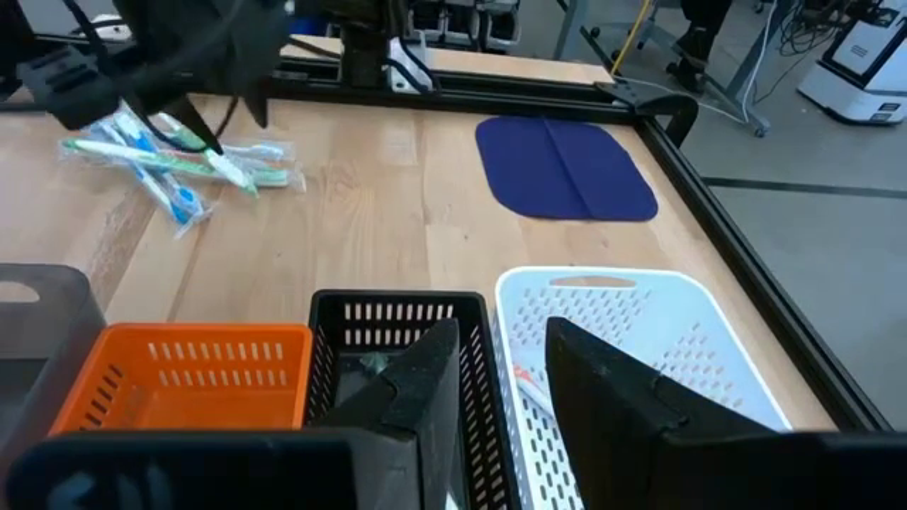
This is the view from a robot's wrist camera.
How far sideways must you move the gripper to be aligned with the black tray seen at (366, 323)? Give it in millimeters.
Answer:
Roughly 71 mm left.
How far must I push the gripper forward so the fingertips line up with the black tray seen at (366, 323)? Give it in millimeters.
Answer:
178 mm.
